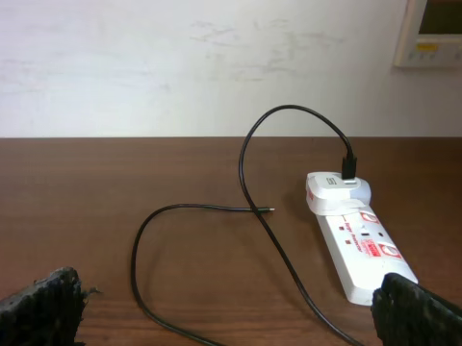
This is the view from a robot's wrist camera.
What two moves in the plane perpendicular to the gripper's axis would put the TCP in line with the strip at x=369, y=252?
In the gripper frame, pointing the fingers straight at the strip at x=369, y=252 calls for a shift of 13.7 cm right and 13.4 cm down.
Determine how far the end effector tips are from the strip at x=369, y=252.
The fingertips are 26.4 cm from the strip at x=369, y=252.
